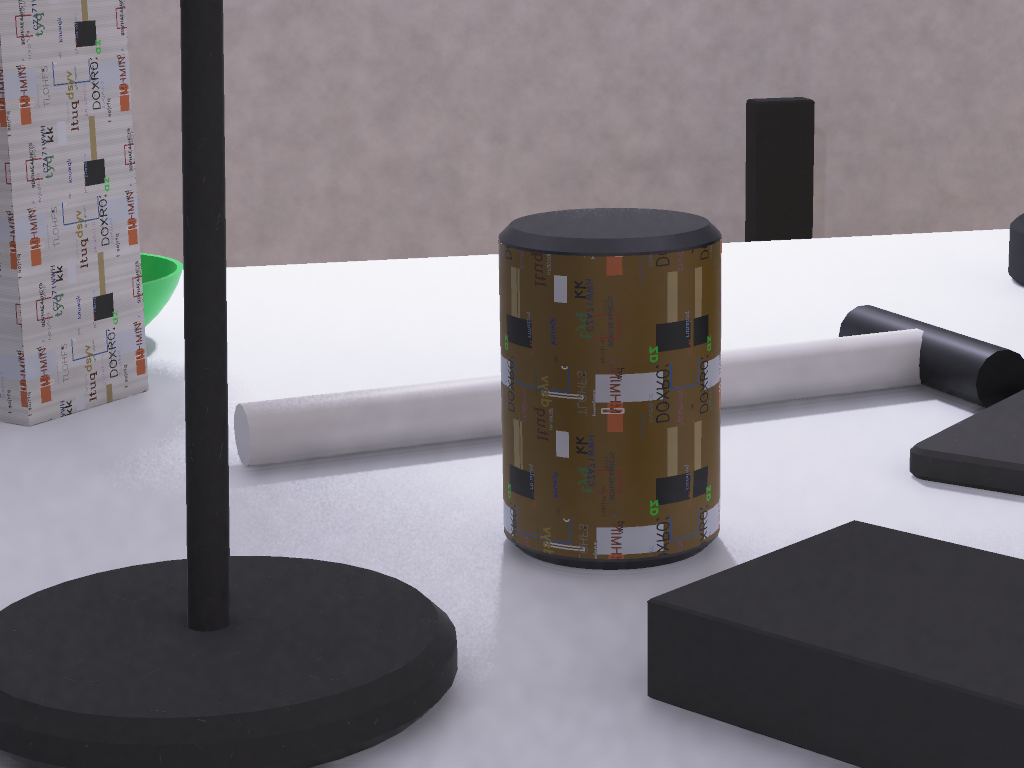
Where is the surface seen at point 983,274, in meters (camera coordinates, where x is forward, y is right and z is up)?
(1.179, 0.271, 0.063)

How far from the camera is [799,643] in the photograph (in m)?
0.523

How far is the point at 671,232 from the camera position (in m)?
0.657

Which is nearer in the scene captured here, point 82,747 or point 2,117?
point 82,747

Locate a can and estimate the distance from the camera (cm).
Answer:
(611, 385), 65.4 cm

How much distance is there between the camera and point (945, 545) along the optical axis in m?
0.598

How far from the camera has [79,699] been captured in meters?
0.523

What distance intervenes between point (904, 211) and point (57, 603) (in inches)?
144.34

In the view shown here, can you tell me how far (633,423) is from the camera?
65.7 centimetres

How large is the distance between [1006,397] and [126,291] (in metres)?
0.387

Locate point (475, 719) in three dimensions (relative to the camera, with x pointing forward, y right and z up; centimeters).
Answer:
(55.2, -1.0, -9.0)

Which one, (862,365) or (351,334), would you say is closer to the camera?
(862,365)

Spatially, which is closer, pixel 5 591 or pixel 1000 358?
pixel 5 591

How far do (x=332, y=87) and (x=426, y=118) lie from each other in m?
0.192

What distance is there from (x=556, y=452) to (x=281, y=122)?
3.394m

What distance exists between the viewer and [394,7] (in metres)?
3.951

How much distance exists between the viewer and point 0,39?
83.3cm

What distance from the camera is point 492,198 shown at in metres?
4.050
